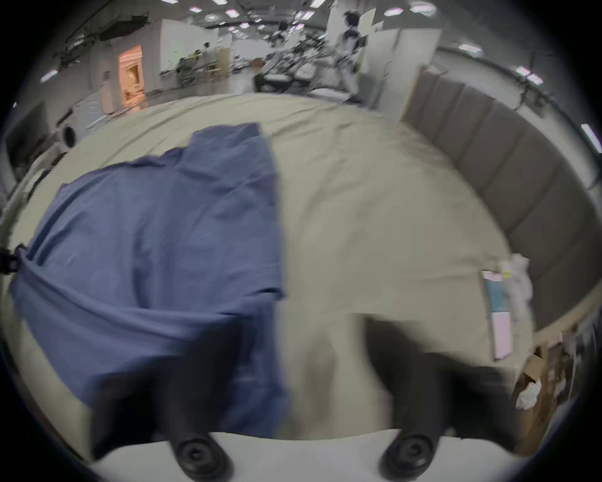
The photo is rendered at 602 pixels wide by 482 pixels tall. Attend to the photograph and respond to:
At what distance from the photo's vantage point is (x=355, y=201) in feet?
0.754

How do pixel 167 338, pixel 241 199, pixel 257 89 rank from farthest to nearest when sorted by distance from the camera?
pixel 257 89
pixel 241 199
pixel 167 338

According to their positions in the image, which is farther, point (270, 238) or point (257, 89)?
point (257, 89)

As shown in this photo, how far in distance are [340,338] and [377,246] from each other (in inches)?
4.33

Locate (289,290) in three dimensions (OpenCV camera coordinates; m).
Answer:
(-0.009, 0.042, 0.150)

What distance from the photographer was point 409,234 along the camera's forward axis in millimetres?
214

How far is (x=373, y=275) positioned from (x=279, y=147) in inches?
9.96

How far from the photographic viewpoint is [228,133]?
11.71 inches

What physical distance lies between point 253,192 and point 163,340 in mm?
180

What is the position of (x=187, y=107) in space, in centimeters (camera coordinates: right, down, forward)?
(-41.2, -48.4, 43.7)

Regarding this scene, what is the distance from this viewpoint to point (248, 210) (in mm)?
192

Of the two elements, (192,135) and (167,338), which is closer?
(167,338)

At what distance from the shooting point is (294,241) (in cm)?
17.9

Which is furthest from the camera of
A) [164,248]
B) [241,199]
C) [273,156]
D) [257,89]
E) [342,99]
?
[257,89]

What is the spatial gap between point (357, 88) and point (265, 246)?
4119 millimetres

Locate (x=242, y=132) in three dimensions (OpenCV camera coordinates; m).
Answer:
(-0.118, -0.217, 0.304)

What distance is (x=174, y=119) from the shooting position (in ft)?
1.175

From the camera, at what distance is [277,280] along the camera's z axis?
15.2 cm

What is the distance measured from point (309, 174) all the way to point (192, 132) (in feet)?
0.945

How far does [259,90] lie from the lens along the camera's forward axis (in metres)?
2.623

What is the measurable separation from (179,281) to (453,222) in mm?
422

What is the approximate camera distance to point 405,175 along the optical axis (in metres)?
0.309

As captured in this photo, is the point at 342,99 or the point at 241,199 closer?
the point at 241,199
